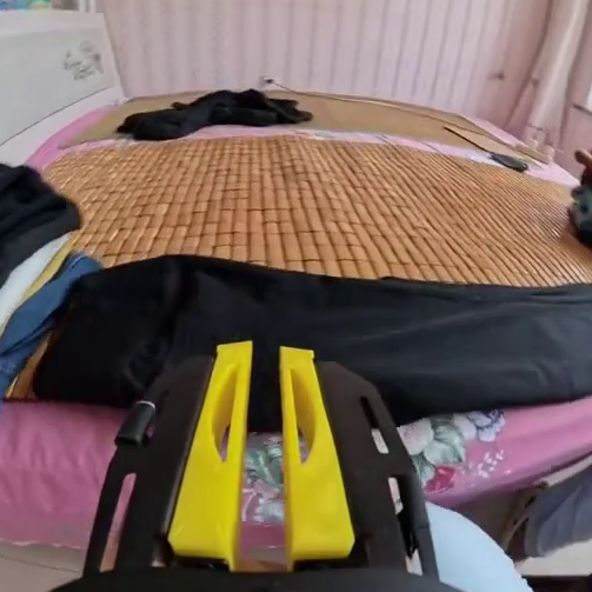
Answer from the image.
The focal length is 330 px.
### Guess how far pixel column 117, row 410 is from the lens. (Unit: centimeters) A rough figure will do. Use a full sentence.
The distance from the camera to pixel column 117, row 410 is 31 centimeters.

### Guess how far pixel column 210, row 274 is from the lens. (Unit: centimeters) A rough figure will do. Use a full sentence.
The distance from the camera to pixel column 210, row 274 is 41 centimeters.

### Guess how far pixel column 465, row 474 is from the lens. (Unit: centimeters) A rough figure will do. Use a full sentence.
The distance from the camera to pixel column 465, row 474 is 31 centimeters.

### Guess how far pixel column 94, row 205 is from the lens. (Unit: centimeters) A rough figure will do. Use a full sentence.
The distance from the camera to pixel column 94, row 205 is 65 centimeters.

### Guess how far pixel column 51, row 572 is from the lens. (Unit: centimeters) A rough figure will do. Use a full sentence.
The distance from the camera to pixel column 51, row 572 is 50 centimeters.

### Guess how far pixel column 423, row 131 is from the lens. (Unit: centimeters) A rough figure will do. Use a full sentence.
The distance from the camera to pixel column 423, row 131 is 143 centimeters.

